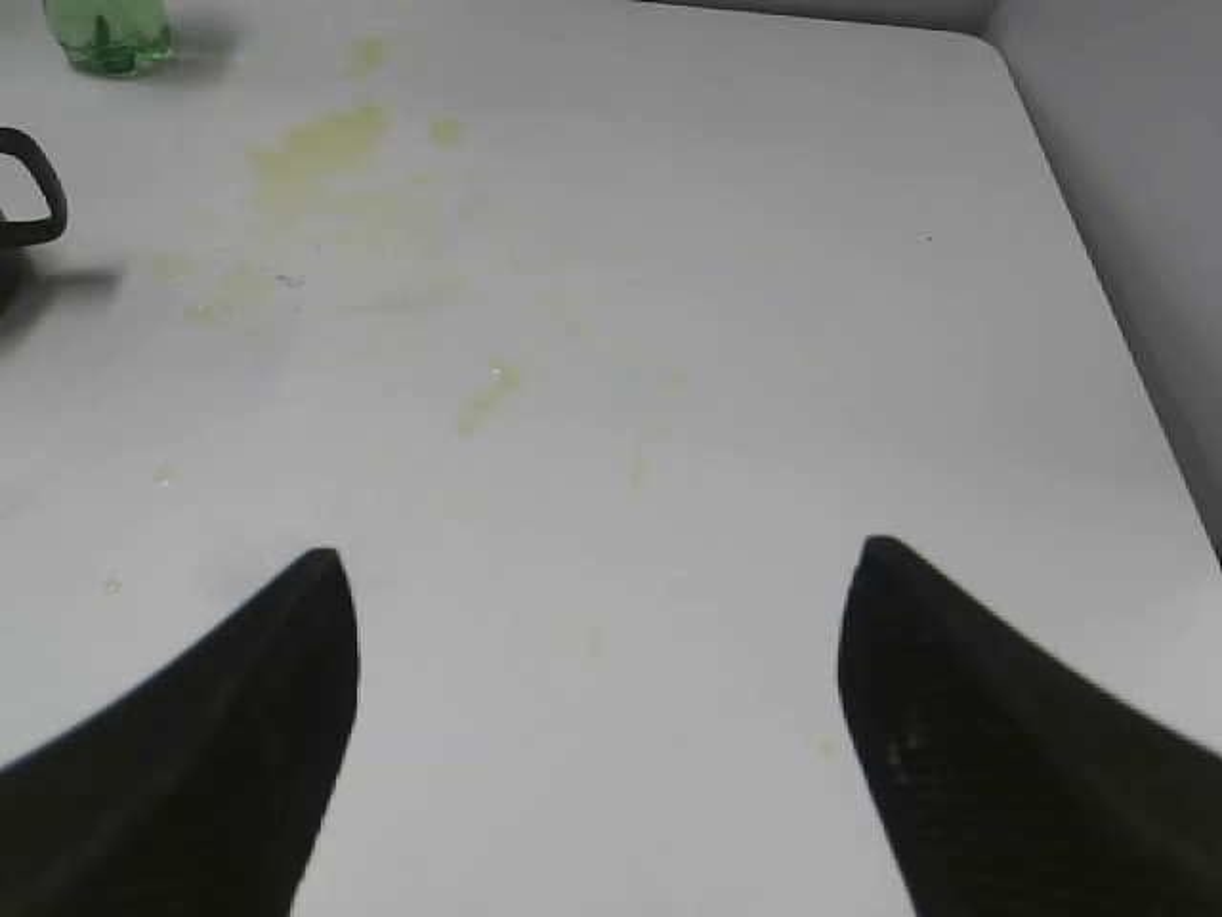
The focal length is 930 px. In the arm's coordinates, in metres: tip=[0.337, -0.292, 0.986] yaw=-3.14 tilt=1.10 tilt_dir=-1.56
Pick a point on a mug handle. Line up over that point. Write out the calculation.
Mug handle: at (23, 234)
Going straight down, the gripper lands: below the picture
Error right in the picture ~ -0.240 m
Error up in the picture ~ 0.256 m
Picture right, in the arm's axes = (cos(yaw), sin(yaw)) = (cos(-3.14), sin(-3.14)) = (-1.000, -0.002)
Picture up, in the arm's axes = (-sin(yaw), cos(yaw)) = (0.002, -1.000)
Move = error right * picture right + error up * picture up = -0.240 * (-1.000, -0.002) + 0.256 * (0.002, -1.000) = (0.241, -0.256) m
Goal = tip + move = (0.337, -0.292) + (0.241, -0.256) = (0.578, -0.548) m
Distance to move = sqrt(0.241**2 + (-0.256)**2) = 0.352 m
Lined up to begin with (within 0.02 m)? 0.352 >= 0.02, so no
